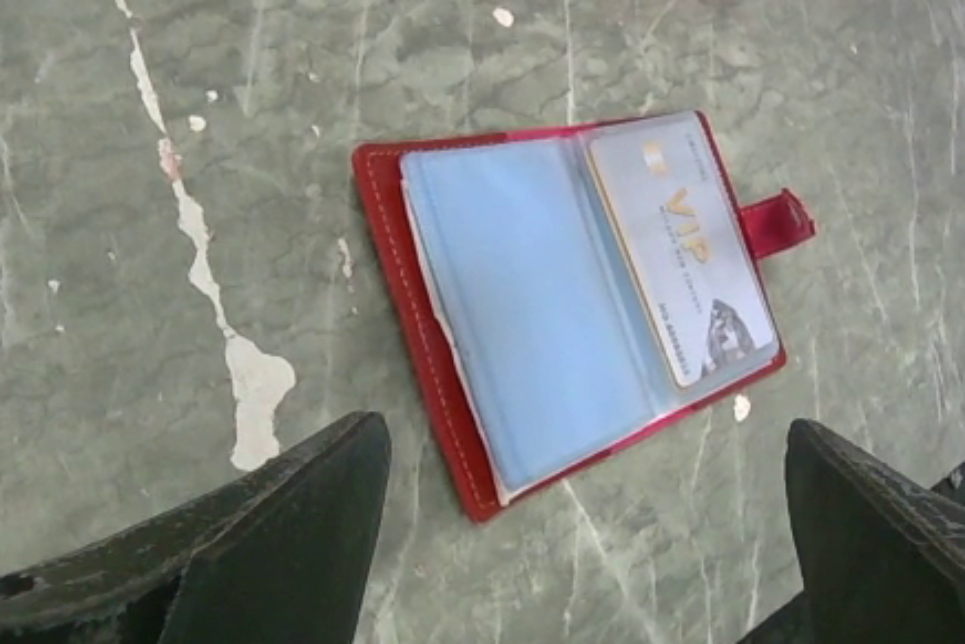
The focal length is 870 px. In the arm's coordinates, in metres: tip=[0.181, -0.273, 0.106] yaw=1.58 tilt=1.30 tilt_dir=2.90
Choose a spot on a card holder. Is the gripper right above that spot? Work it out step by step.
Card holder: at (538, 352)
Spot straight below the gripper: (353, 501)
Error right in the image ~ 0.046 m
Error up in the image ~ 0.046 m
Image right, in the arm's axes = (cos(yaw), sin(yaw)) = (cos(1.58), sin(1.58)) = (-0.009, 1.000)
Image up, in the arm's axes = (-sin(yaw), cos(yaw)) = (-1.000, -0.009)
Move = error right * image right + error up * image up = 0.046 * (-0.009, 1.000) + 0.046 * (-1.000, -0.009) = (-0.046, 0.046) m
New position = tip + move = (0.181, -0.273) + (-0.046, 0.046) = (0.135, -0.227) m
Distance to move = sqrt((-0.046)**2 + 0.046**2) = 0.065 m
Lined up (within 0.02 m)? 0.065 >= 0.02, so no
